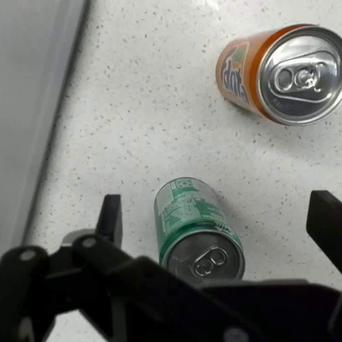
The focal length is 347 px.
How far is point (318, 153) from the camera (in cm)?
31.4
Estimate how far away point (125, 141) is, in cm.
30.3
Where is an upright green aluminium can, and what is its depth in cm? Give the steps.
Location: (194, 214)
Opposite edges: (156, 236), (229, 224)
Size in pixels = sqrt((229 - 156)**2 + (236 - 224)**2) = 74 px
Physical size ~ 5.2 cm
Distance = focal length * physical size / size in pixels = 347 * 5.2 / 74 = 24.4 cm
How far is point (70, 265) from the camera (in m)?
0.110
